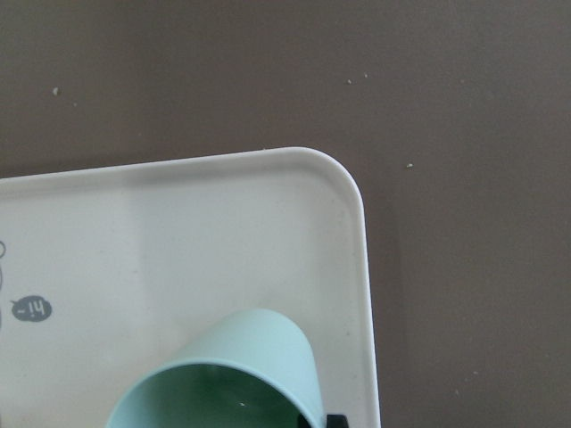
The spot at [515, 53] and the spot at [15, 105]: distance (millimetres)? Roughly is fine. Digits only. 279
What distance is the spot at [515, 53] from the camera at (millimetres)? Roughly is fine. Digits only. 198
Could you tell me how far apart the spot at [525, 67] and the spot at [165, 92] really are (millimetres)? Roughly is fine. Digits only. 186
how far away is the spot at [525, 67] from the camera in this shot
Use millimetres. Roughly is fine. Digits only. 198
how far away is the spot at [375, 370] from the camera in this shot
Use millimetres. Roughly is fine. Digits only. 214
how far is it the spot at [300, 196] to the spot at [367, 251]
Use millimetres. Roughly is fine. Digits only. 45
